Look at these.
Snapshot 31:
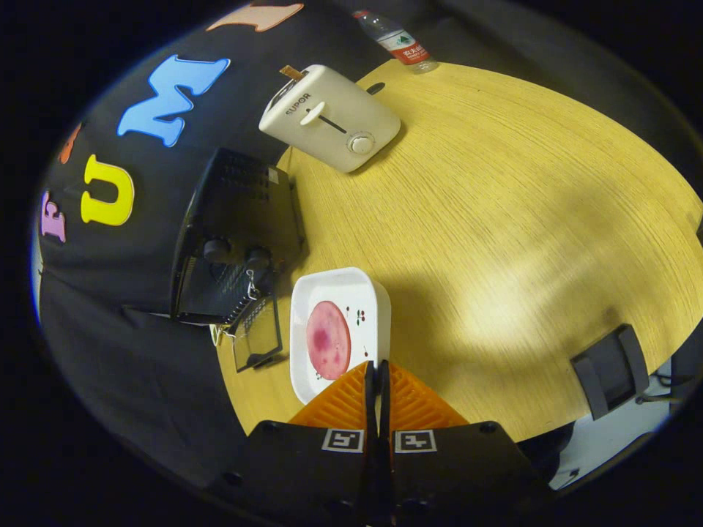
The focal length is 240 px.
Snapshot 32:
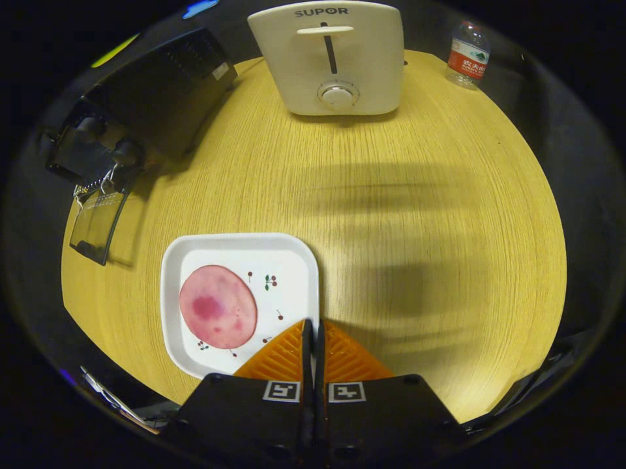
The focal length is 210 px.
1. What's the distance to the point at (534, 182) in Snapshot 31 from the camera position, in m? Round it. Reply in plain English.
The scene depth at the point at (534, 182) in Snapshot 31 is 0.16 m.
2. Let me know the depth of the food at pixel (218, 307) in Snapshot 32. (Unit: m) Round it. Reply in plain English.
The scene depth at the food at pixel (218, 307) in Snapshot 32 is 0.16 m.
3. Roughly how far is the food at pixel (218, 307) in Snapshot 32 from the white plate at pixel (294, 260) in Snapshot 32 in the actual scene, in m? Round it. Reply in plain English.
Between the food at pixel (218, 307) in Snapshot 32 and the white plate at pixel (294, 260) in Snapshot 32, the distance is 0.08 m.
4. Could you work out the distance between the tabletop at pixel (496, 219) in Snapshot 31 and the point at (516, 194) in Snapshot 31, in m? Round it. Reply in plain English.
The 3D distance between the tabletop at pixel (496, 219) in Snapshot 31 and the point at (516, 194) in Snapshot 31 comes to 0.03 m.
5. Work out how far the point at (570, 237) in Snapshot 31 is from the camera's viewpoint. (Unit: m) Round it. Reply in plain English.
Relative to the camera, the point at (570, 237) in Snapshot 31 sits at a depth of 0.13 m.
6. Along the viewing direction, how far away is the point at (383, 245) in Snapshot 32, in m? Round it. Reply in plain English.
The point at (383, 245) in Snapshot 32 has a depth from the camera of 0.15 m.
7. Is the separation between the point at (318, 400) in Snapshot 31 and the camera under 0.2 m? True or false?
true
